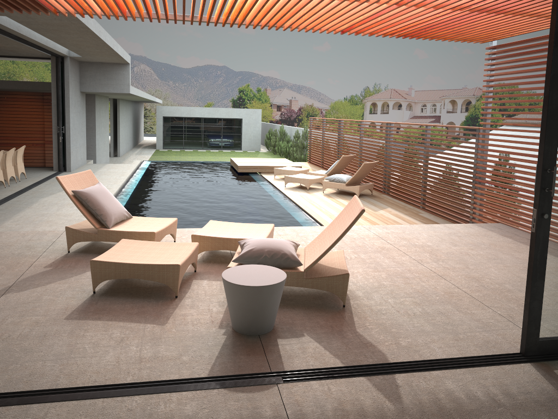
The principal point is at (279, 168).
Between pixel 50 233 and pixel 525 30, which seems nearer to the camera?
pixel 50 233

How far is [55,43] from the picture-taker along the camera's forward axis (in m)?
12.0

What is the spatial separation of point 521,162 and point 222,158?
15.0 metres

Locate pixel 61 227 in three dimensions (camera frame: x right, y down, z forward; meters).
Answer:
(-3.38, 0.91, 7.49)

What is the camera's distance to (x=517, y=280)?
4777 millimetres

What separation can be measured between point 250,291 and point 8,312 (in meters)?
1.92

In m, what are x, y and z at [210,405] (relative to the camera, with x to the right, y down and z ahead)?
(-0.36, 1.25, 2.56)

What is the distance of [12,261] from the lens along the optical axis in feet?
16.0

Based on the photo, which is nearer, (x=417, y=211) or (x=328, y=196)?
(x=417, y=211)

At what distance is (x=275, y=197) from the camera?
10.8 metres

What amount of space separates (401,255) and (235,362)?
300 centimetres

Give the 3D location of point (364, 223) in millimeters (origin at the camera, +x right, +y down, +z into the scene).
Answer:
(1504, 952, 8439)

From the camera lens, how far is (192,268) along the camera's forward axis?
4839 mm

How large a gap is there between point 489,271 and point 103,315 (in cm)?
379

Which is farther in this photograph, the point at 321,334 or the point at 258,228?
the point at 258,228

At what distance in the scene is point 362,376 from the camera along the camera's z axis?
289 centimetres

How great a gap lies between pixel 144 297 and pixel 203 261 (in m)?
1.06

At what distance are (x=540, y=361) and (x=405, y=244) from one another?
2.87 m

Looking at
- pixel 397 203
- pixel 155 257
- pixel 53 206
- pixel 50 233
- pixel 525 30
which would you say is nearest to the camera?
pixel 155 257

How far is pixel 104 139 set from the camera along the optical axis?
1992 cm

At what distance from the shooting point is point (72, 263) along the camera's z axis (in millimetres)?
4876

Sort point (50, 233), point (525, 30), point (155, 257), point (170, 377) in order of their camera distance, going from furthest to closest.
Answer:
1. point (525, 30)
2. point (50, 233)
3. point (155, 257)
4. point (170, 377)

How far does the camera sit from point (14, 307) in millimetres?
3769
